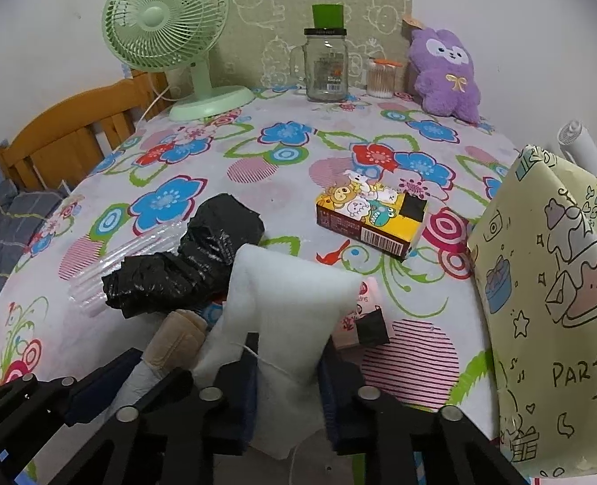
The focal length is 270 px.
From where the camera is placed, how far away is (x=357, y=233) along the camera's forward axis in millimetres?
188

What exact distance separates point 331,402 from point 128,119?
0.793 meters

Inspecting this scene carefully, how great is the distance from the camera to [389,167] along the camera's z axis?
269 mm

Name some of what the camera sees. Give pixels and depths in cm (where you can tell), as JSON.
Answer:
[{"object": "green fan", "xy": [174, 34]}, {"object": "cartoon box", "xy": [373, 216], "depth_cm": 17.9}, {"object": "floral tablecloth", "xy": [201, 154], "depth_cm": 31.8}, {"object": "small pink box", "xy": [361, 319], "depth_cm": 14.1}, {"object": "purple plush toy", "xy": [446, 74], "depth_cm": 37.2}]

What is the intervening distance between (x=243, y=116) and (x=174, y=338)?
388 mm

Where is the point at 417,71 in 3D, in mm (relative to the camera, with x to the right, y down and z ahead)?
(230, -335, 419)

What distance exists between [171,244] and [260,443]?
14.4 centimetres

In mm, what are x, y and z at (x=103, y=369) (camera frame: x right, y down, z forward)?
(-92, 57, 95)

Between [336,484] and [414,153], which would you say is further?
[414,153]

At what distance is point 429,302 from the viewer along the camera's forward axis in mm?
156

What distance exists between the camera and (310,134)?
33.3 cm

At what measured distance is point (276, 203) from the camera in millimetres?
231

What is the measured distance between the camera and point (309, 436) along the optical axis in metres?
0.106

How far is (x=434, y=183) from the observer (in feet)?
0.815

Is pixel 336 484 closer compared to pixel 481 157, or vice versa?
pixel 336 484

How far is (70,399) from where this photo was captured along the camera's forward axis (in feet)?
0.233

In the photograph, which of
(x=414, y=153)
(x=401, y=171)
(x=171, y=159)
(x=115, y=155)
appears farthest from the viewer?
(x=115, y=155)

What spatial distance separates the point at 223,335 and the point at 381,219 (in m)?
0.122
